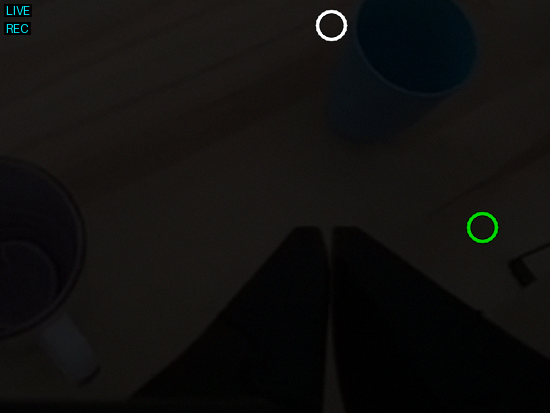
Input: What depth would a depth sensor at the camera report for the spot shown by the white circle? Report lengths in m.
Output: 0.528 m
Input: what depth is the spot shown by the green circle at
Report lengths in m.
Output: 0.510 m
